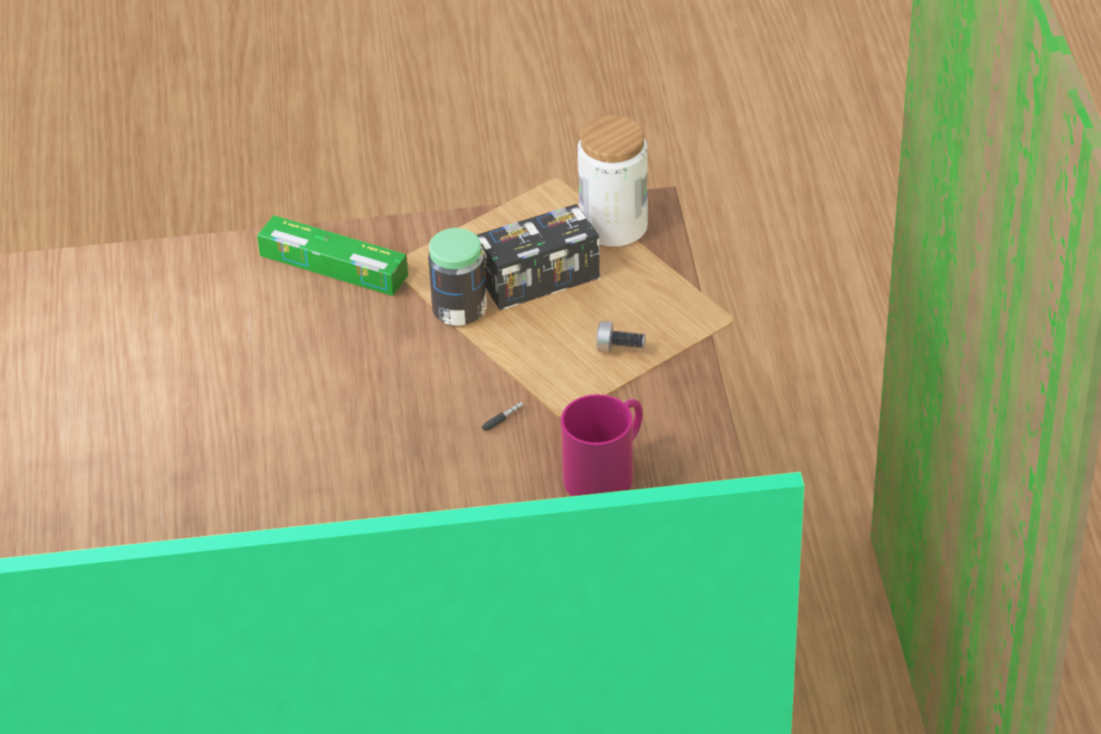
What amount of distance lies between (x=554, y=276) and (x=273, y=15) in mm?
1854

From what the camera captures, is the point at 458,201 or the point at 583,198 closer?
the point at 583,198

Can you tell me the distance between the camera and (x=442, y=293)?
3321mm

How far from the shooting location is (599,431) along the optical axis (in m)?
3.165

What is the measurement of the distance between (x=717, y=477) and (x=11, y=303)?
92.8cm

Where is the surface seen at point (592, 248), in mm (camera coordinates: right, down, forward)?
(52, -146, 3374)

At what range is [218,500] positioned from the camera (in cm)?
315.9

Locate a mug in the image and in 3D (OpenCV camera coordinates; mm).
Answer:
(599, 444), at (55, 88, 3070)

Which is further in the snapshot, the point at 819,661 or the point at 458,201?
the point at 458,201

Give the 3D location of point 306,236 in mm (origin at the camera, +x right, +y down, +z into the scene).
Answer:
(-307, -164, 3432)

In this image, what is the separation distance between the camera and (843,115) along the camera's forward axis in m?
4.809

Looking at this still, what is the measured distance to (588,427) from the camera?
3.160m

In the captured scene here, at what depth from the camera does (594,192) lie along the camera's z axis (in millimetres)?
3397

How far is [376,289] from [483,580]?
0.657 m

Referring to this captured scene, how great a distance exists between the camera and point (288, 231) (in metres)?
3.440

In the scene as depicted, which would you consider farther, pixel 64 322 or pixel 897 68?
pixel 897 68

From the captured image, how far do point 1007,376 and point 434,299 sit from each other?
71.0cm

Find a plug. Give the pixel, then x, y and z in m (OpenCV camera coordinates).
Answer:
(501,417), at (-0.059, 0.060, 3.232)

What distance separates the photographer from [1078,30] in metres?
4.968
